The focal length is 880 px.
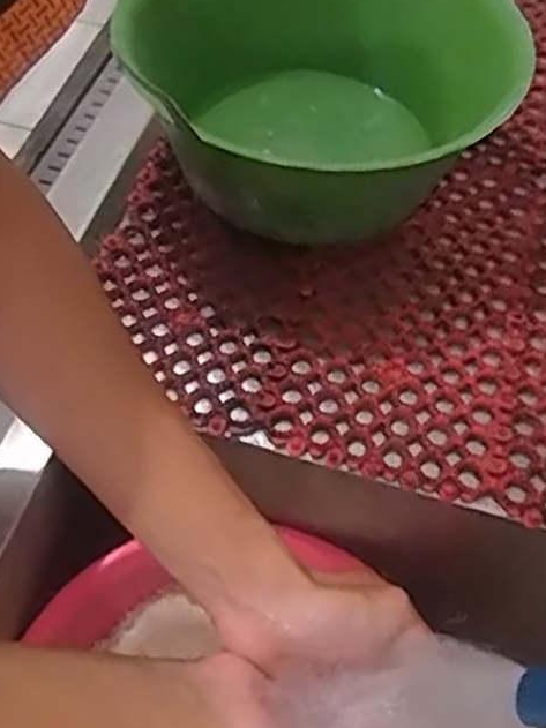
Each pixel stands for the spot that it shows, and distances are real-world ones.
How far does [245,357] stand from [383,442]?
0.335ft

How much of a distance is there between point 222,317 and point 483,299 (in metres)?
0.18

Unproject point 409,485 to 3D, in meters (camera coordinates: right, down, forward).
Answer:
(0.078, 0.069, 0.513)

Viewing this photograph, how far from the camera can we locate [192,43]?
2.253ft

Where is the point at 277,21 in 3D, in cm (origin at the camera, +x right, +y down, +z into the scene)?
(0.4, -26.9, 67.9)

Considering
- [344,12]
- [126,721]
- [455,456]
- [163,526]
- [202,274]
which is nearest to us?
[126,721]

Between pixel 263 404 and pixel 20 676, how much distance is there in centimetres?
22.7

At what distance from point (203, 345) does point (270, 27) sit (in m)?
0.28

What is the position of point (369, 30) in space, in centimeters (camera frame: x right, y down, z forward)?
(7.4, -25.4, 66.0)

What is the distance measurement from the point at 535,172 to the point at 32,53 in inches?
17.06

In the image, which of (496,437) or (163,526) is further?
(496,437)

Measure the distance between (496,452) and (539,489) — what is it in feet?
0.10

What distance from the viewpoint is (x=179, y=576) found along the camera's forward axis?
42.3cm

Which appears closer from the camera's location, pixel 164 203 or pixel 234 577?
pixel 234 577

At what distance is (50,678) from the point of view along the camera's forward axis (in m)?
0.36

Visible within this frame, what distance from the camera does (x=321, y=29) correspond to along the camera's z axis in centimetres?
67.2

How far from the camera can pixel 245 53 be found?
0.69m

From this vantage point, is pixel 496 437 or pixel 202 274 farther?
pixel 202 274

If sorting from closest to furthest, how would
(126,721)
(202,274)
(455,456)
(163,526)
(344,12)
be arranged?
(126,721), (163,526), (455,456), (202,274), (344,12)

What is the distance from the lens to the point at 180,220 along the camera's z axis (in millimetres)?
616

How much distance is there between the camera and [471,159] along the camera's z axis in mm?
671

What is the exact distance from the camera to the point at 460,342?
57.3 cm

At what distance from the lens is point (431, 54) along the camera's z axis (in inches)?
25.38
